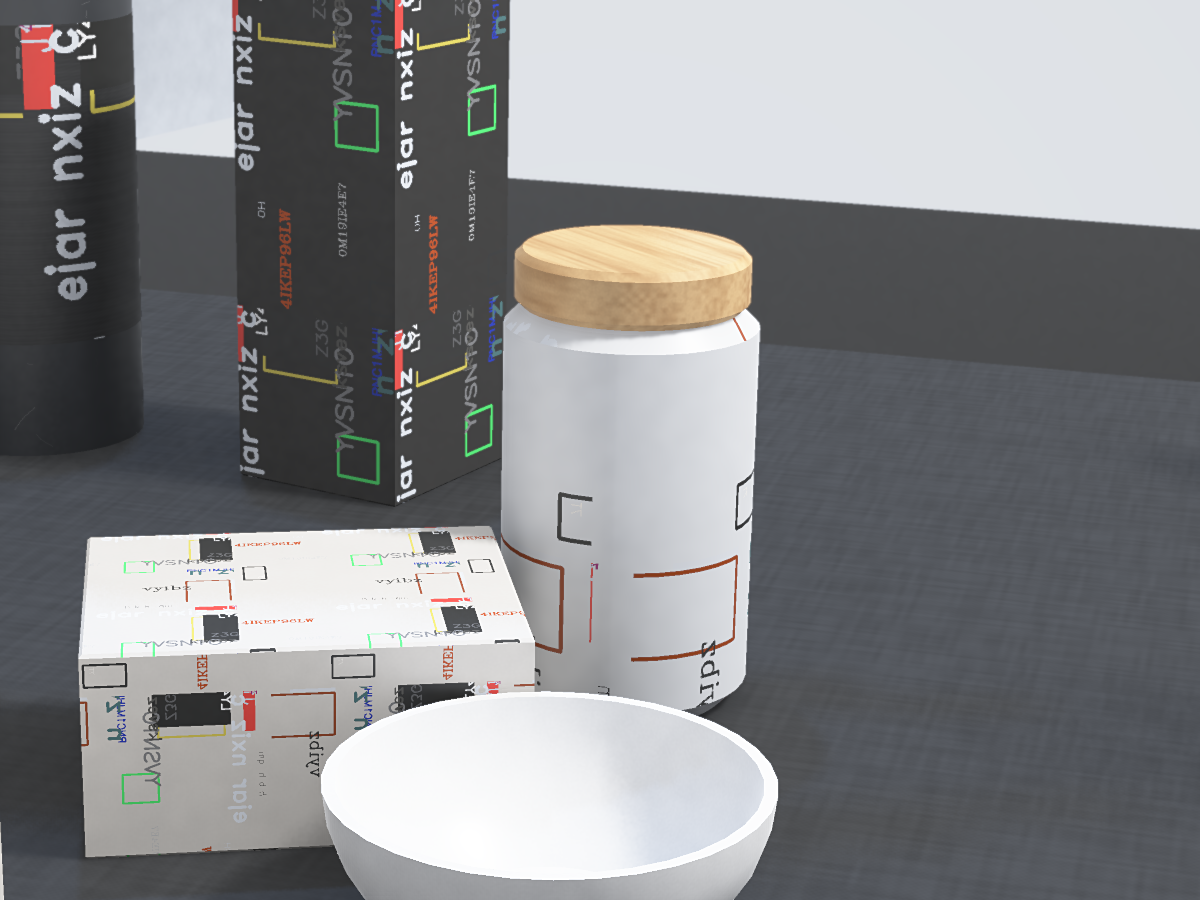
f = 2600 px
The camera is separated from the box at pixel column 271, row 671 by six hundred one millimetres.
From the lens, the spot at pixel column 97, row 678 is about five hundred ninety-five millimetres away.
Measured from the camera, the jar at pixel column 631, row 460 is six hundred sixty-four millimetres away.
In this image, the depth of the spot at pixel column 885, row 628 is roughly seven hundred sixty-seven millimetres.
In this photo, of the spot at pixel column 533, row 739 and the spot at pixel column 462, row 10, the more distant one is the spot at pixel column 462, row 10.
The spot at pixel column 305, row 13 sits eight hundred thirty-five millimetres from the camera.
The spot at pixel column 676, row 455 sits six hundred sixty-five millimetres from the camera.
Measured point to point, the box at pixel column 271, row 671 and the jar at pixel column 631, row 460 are one hundred fifteen millimetres apart.
